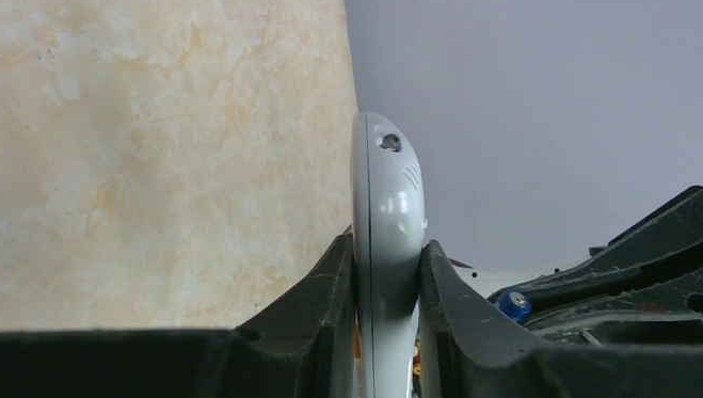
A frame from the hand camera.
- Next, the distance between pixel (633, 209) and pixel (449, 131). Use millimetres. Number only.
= 352
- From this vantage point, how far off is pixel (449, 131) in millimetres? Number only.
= 831
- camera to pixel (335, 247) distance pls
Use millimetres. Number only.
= 135
